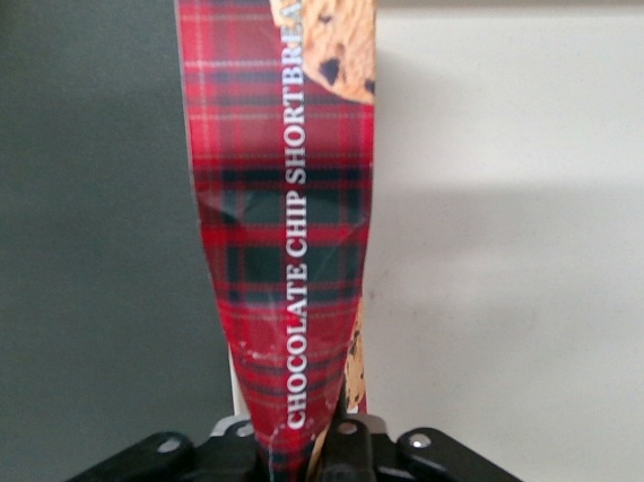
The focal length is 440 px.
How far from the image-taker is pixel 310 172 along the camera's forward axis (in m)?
0.078

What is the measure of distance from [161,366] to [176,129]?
0.342ft

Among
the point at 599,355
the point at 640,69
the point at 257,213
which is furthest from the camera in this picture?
the point at 599,355

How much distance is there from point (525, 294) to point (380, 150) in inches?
3.40

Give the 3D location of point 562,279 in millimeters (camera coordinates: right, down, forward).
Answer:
(100, 16, 179)

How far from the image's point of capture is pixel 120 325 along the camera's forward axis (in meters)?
0.193

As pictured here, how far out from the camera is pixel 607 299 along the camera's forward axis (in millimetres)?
180

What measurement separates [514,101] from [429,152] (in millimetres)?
36

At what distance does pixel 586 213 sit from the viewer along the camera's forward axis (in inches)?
6.73

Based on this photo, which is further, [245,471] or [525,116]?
[525,116]

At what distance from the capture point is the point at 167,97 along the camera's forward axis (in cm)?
16.7

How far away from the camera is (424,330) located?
7.45 inches

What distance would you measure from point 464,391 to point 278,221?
15.6cm

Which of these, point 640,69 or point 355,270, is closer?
point 355,270

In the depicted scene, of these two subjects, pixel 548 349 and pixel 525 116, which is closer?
pixel 525 116

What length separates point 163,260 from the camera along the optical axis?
0.604 feet

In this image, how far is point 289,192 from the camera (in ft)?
0.256

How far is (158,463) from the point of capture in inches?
4.00

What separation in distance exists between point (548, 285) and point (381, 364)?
7.9 centimetres

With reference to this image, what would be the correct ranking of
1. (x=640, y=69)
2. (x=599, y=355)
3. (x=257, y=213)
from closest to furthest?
1. (x=257, y=213)
2. (x=640, y=69)
3. (x=599, y=355)

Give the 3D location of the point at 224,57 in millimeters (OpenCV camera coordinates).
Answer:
(-16, -31, 73)

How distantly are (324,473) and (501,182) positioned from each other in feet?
0.421

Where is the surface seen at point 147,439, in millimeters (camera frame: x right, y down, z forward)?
(-44, 51, 111)
